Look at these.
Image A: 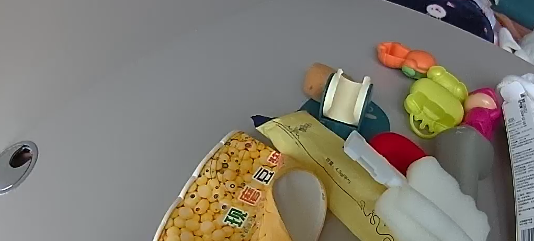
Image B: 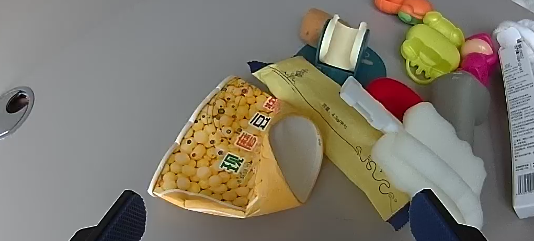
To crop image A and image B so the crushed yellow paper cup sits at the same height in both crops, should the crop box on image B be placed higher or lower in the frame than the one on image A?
higher
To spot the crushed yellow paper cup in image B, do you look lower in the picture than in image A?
no
